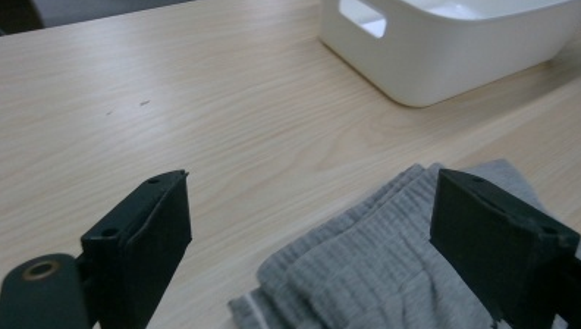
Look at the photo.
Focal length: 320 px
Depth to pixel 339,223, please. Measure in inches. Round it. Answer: 8in
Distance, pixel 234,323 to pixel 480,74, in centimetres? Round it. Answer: 32cm
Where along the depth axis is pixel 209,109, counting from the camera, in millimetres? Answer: 304mm
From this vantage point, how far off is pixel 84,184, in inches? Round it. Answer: 9in
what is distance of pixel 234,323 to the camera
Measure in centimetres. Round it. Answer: 18cm
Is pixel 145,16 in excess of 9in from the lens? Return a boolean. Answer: true
